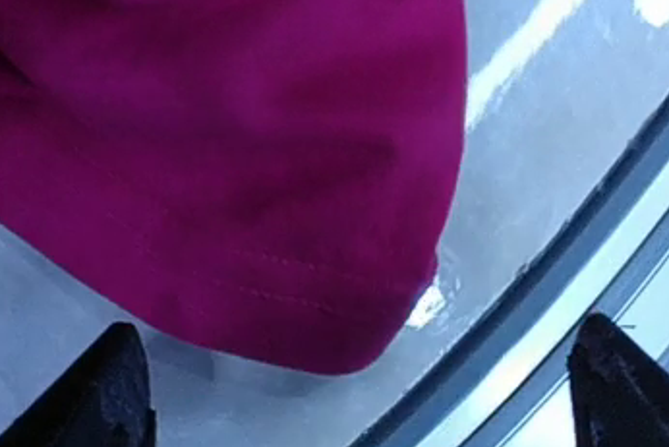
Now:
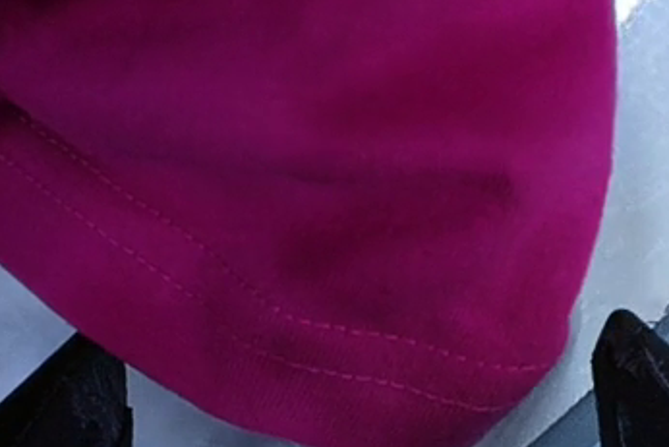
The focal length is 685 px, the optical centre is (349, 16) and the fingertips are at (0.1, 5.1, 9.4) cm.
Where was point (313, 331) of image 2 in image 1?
[254, 263]
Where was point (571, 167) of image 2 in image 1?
[435, 136]
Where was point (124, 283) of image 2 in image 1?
[103, 239]
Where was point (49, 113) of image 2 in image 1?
[75, 101]
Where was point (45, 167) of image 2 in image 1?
[50, 150]
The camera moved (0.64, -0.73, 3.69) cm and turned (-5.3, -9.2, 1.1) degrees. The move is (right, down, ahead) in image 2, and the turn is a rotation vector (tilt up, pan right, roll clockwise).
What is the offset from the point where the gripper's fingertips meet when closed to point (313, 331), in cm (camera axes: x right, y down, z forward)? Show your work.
Match in image 1: (254, 263)
Lens distortion: significant, but it mostly cancels in the depth
Without the rotation = (254, 263) rotated by (5.3, 9.2, -1.1) degrees = (370, 192)
Parallax in y = 192 − 331 = -139 px
Pixels from centre = 192 − 16 = 176 px
Depth = (focal length × move down − pixels from centre × move ahead) ÷ parallax = (685 × (-0.73) − 176 × 3.69) ÷ (-139) = (-500.05 − 649.44) ÷ (-139) = -1149.49 ÷ (-139) = 8.3 cm
Right of the camera ≈ -0.5 cm
Down from the camera ≈ 4.1 cm
From the fingertips = (right, down, depth) − fingertips = (-0.5, 4.1, 8.3) − (0.1, 5.1, 9.4) = (-0.6, -1.0, -1.1) cm
Between the fingers? maybe
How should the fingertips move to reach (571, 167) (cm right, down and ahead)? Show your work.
Match in image 1: (435, 136)
Lens distortion: significant, but it mostly cancels in the depth
Without the rotation = (435, 136) rotated by (5.3, 9.2, -1.1) degrees = (550, 72)
Parallax in y = 72 − 167 = -95 px
Pixels from centre = 72 − 16 = 56 px
Depth = (focal length × move down − pixels from centre × move ahead) ÷ parallax = (685 × (-0.73) − 56 × 3.69) ÷ (-95) = (-500.05 − 206.64) ÷ (-95) = -706.69 ÷ (-95) = 7.4 cm
Right of the camera = (x − centre x) × depth ÷ focal length = (571 − 349) × 7.4 ÷ 685 = 2.4 cm
Down from the camera = (y − centre y) × depth ÷ focal length = (167 − 16) × 7.4 ÷ 685 = 1.6 cm
From the fingertips = (right, down, depth) − fingertips = (2.4, 1.6, 7.4) − (0.1, 5.1, 9.4) = (2.3, -3.5, -2.0) cm
Between the fingers? no
